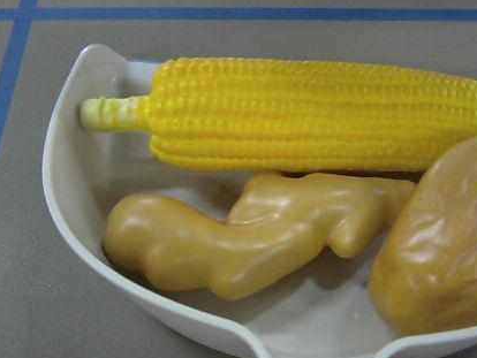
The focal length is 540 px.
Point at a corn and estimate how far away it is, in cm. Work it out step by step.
Position in the image: (240, 114)
Edge pixels: (323, 169), (325, 62)
Span in the image = sqrt((325 - 323)^2 + (169 - 62)^2) = 107 px
True span ≈ 4.4 cm
Depth = focal length * true span / span in the image = 540 * 4.4 / 107 = 22.2 cm
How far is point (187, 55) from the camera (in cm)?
29.2
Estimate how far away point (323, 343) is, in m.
0.218
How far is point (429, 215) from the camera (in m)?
0.189
